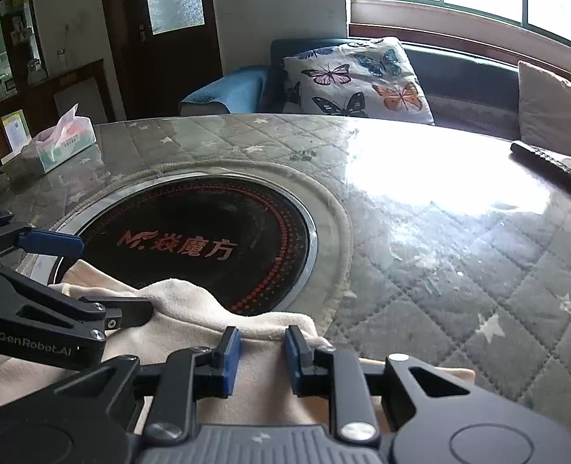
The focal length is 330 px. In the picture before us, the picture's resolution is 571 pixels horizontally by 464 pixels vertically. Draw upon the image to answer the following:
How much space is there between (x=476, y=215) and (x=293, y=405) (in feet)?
0.839

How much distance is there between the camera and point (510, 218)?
0.279 meters

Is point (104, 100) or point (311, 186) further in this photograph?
point (104, 100)

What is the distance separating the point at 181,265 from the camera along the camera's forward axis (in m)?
0.252

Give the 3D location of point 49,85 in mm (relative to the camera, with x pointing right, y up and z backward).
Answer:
(-1631, 1087, -1716)

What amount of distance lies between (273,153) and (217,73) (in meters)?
1.957

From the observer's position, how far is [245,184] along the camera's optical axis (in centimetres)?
34.6

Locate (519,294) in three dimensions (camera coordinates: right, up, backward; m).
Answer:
(0.180, -0.043, -0.202)

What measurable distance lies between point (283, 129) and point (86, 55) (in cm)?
245.3

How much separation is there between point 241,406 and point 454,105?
6.053 feet

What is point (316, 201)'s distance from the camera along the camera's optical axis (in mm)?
311

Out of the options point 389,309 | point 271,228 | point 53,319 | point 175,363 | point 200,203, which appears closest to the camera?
point 175,363

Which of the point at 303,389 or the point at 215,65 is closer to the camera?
the point at 303,389

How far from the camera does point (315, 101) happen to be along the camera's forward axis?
4.498 feet

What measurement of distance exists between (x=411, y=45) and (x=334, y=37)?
17.45 inches

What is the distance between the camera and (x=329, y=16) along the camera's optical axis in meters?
1.582

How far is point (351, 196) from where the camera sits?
314 mm

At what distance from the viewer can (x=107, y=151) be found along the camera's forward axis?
473mm

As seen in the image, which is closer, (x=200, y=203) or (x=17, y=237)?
(x=17, y=237)

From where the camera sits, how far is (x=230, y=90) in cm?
131.1

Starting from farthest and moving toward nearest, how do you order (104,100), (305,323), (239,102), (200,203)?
(104,100)
(239,102)
(200,203)
(305,323)

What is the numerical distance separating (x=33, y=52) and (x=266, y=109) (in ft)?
8.535

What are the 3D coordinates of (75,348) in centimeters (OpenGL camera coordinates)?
(-8.7, -4.7, -11.1)
